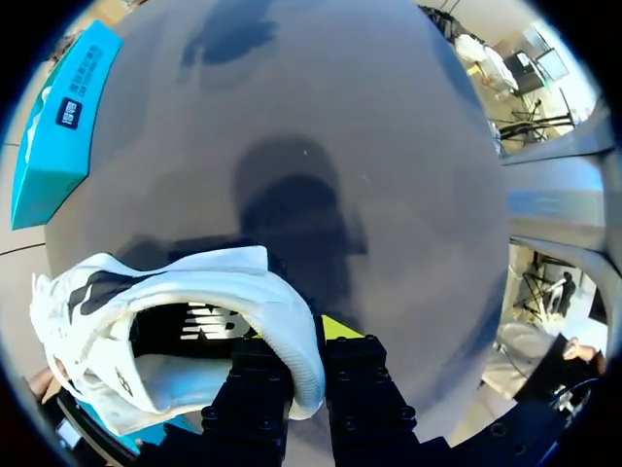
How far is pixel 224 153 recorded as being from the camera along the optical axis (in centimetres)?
18.4

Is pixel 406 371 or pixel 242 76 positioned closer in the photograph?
pixel 242 76

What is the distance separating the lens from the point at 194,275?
3.34 inches

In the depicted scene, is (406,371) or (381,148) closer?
(381,148)

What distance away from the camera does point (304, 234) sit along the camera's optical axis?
7.78 inches

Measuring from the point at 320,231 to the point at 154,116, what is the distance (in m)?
0.257

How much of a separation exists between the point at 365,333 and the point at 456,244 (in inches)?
6.13

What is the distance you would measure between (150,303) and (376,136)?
0.759 ft

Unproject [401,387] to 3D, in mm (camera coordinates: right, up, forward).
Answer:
(144, -233, 233)

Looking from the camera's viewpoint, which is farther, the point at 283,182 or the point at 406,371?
the point at 406,371

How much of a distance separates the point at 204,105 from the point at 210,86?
2.9 cm

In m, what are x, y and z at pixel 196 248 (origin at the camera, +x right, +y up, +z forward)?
(-0.118, -0.011, 0.193)

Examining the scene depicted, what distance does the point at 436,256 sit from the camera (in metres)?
0.209

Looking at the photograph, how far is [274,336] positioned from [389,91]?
26.1 cm

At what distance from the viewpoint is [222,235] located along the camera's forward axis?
193 mm

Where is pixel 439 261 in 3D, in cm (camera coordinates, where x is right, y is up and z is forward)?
(15.6, -2.8, 21.0)

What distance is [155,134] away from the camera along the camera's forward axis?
174mm

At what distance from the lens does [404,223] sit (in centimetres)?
20.2

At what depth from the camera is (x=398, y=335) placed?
8.60 inches

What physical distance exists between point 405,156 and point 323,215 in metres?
0.114

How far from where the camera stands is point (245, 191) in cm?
19.0
